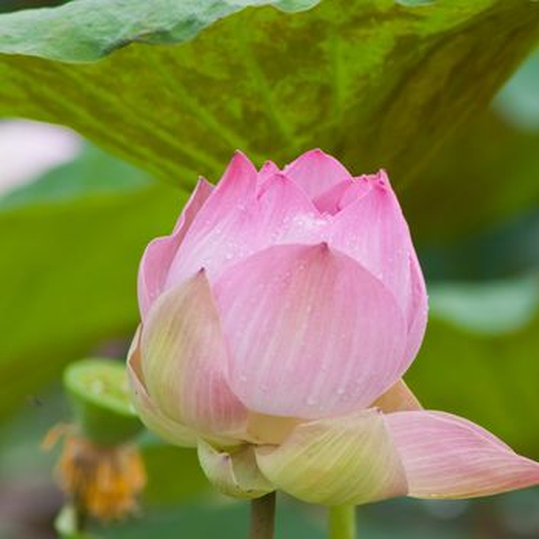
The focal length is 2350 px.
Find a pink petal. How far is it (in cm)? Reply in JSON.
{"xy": [308, 331], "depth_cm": 80.4}
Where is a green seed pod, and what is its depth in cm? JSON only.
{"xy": [102, 401], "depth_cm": 107.5}
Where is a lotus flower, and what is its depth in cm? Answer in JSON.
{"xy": [301, 344], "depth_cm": 80.4}
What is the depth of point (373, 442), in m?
0.81
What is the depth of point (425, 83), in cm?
97.2
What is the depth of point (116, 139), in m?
0.99
